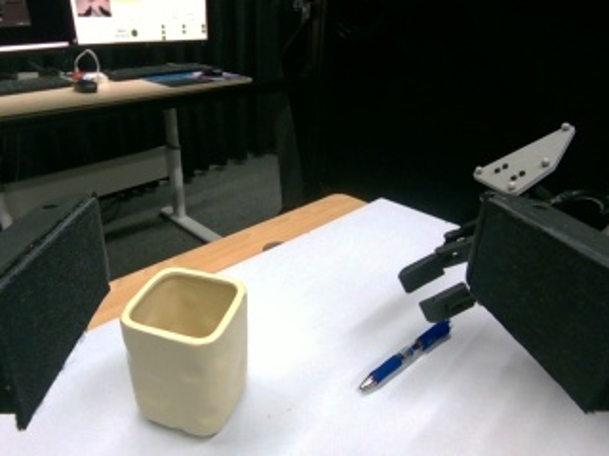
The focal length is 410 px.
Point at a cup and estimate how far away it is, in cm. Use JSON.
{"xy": [183, 318], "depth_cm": 37.7}
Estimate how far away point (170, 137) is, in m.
1.879
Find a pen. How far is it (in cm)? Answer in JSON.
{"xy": [436, 335], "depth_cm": 42.6}
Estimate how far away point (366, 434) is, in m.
0.339
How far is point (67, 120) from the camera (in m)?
1.063
